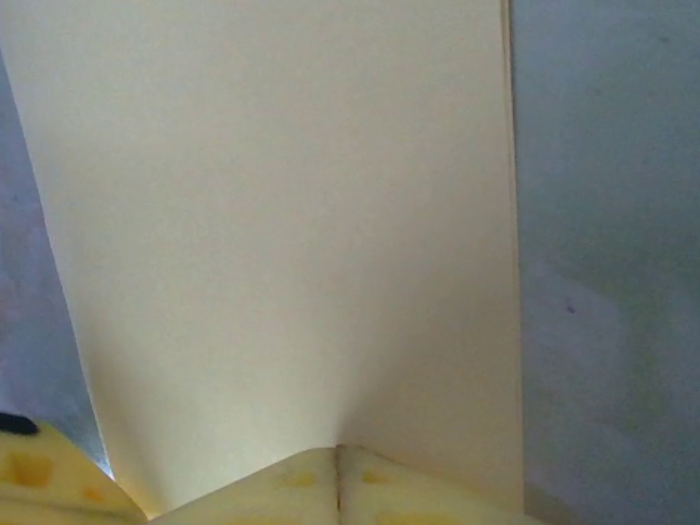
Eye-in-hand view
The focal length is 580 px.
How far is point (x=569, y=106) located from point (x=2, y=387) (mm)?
189

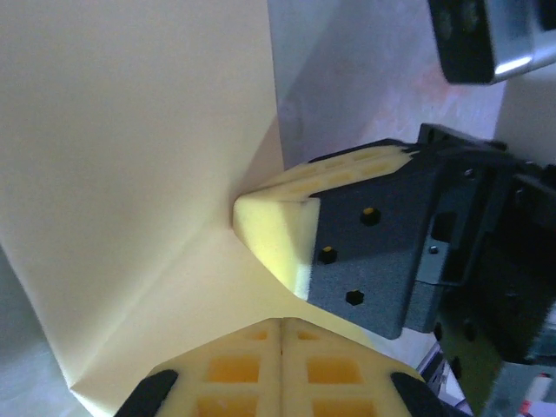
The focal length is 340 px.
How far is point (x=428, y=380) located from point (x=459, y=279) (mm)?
400

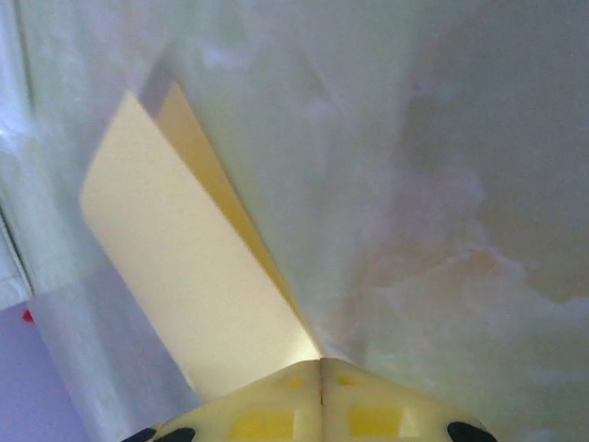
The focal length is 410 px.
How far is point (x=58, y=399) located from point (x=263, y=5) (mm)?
762

